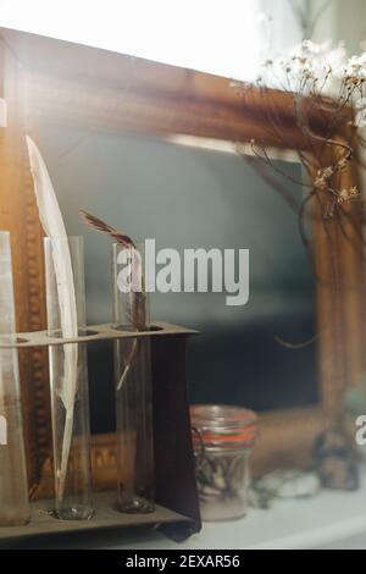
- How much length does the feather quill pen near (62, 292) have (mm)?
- 261 mm, roughly.
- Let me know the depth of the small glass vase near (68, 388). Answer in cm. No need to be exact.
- Its depth is about 76 cm.
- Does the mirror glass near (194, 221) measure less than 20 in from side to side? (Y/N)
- Y.
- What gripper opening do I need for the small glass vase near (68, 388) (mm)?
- 25 mm
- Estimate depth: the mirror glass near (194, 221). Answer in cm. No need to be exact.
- Maybe 84 cm.
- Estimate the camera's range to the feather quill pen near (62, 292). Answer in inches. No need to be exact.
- About 30 in from the camera.
